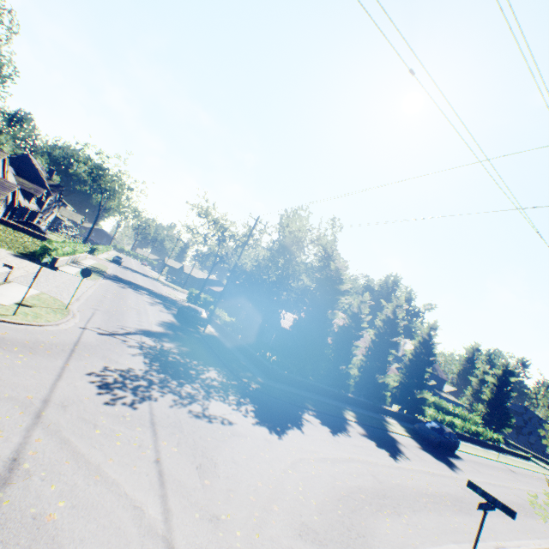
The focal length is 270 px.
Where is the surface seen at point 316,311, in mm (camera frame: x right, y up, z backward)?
(3442, -3025, -22250)

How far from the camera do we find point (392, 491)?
10609 mm

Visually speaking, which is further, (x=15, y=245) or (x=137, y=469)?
(x=15, y=245)

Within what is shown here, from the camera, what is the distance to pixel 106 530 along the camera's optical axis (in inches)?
176

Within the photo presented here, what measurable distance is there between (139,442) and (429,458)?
19.0 metres

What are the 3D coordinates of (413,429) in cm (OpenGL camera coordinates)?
(1135, -1261, -2236)

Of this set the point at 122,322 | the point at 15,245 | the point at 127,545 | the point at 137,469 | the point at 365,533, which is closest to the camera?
the point at 127,545

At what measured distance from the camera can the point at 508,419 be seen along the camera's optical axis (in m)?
56.5

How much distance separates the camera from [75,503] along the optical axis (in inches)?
183

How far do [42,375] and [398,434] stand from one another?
73.6 ft

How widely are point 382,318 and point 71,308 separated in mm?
24464

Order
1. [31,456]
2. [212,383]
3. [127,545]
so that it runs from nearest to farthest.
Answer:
[127,545] → [31,456] → [212,383]

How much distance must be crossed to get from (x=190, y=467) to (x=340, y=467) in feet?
21.6

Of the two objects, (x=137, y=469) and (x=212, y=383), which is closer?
(x=137, y=469)

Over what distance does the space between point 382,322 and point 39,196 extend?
51804 millimetres

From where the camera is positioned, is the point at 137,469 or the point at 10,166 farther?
the point at 10,166

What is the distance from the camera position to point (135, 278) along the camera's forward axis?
151ft

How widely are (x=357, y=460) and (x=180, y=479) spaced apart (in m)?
8.93

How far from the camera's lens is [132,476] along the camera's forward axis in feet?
18.9

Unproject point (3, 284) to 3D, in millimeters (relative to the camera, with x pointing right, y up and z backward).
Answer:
(-13333, -486, -13523)

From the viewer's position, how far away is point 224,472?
7.23 m

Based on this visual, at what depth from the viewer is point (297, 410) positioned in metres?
15.2

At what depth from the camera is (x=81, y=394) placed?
776 centimetres
